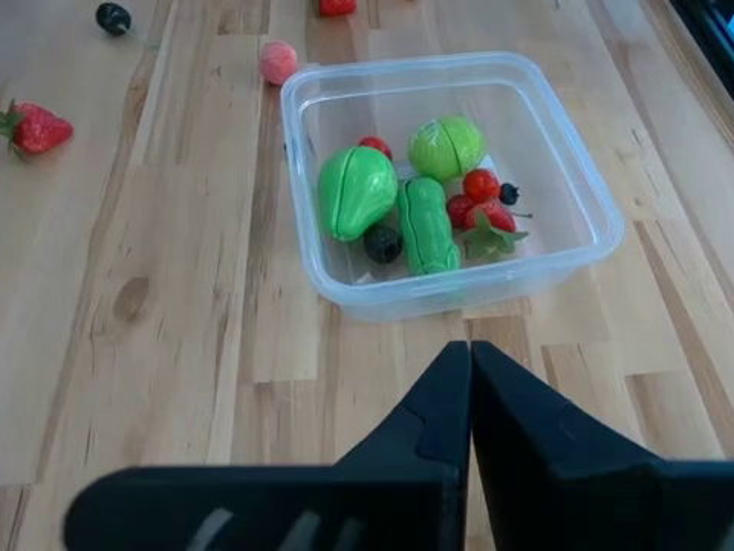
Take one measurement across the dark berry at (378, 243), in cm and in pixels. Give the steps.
Physical size ≈ 2.5 cm
Endpoints: (364, 243), (402, 243)
Apparent size = 402 − 364 = 38 px
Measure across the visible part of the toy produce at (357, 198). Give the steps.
Physical size ≈ 5.6 cm
Endpoints: (357, 147), (357, 238)
Apparent size = 238 − 147 = 91 px
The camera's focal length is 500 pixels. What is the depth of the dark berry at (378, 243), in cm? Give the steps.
Depth = focal length × physical size / apparent size = 500 × 2.5 / 38 = 32.9 cm
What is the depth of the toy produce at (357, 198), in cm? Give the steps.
Depth = focal length × physical size / apparent size = 500 × 5.6 / 91 = 30.8 cm
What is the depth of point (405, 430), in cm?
6.6
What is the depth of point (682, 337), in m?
0.316
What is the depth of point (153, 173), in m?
0.344
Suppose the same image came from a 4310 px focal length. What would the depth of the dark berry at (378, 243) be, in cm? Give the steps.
Depth = focal length × physical size / apparent size = 4310 × 2.5 / 38 = 283.6 cm
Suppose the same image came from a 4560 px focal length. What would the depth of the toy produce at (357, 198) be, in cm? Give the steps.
Depth = focal length × physical size / apparent size = 4560 × 5.6 / 91 = 280.6 cm
